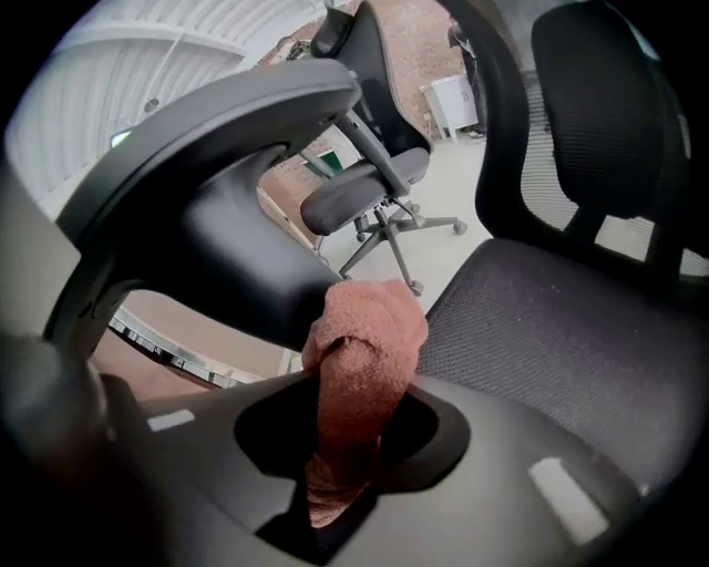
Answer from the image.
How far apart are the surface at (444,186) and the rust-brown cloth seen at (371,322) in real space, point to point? Straight-line distance, the surface at (444,186) to the rust-brown cloth seen at (371,322): 1364 mm.
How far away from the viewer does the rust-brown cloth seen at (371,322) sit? The camera is separated from the rust-brown cloth seen at (371,322) by 64 mm.
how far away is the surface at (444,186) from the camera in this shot The distance between the lens and the surface at (444,186) is 1022 mm.
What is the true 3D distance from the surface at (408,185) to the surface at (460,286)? A string stretched from the surface at (408,185) to the surface at (460,286) would measure 419 mm.
